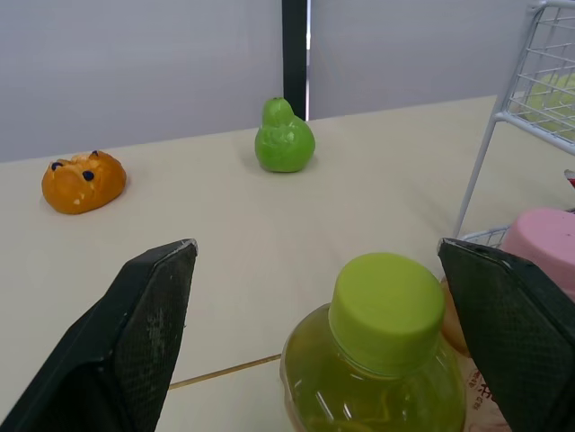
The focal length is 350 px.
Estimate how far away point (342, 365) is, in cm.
10.0
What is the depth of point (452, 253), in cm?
9.7
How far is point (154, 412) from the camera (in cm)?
6.8
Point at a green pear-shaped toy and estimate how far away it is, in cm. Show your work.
Location: (284, 139)
Edges: (284, 98), (284, 172)
Size in pixels = 172 - 98 = 74 px
Real size: about 8.6 cm
Distance = focal length * real size / size in pixels = 350 * 8.6 / 74 = 40.7 cm
